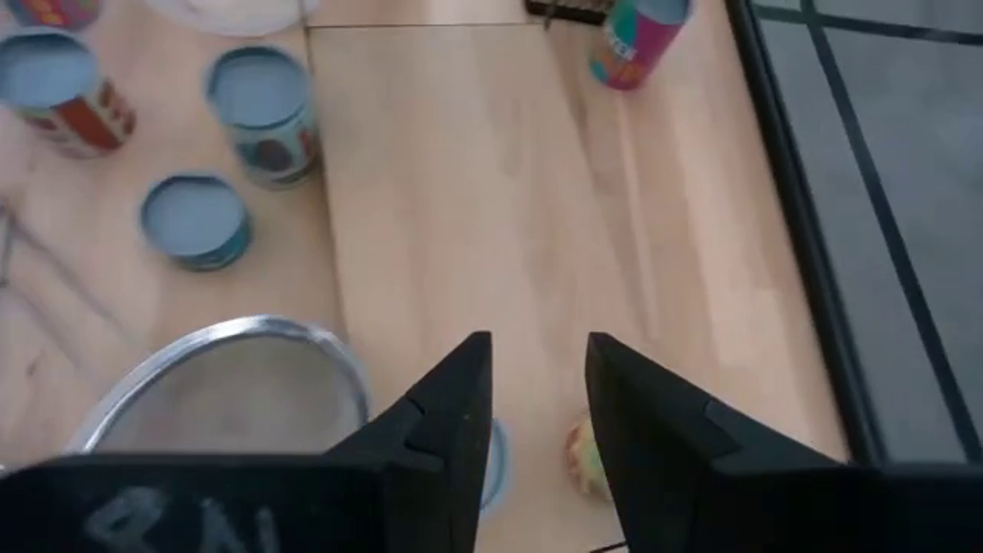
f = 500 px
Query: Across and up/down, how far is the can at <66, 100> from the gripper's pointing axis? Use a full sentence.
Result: To center the can at <66, 100> on the tool axis, the gripper moves 11.1 inches left and 2.0 inches up.
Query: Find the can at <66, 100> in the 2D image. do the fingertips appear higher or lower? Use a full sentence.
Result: In the 2D image, the fingertips appear lower than the can at <66, 100>.
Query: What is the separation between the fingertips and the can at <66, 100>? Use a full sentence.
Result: The distance separating the can at <66, 100> from the fingertips is 14.7 inches.
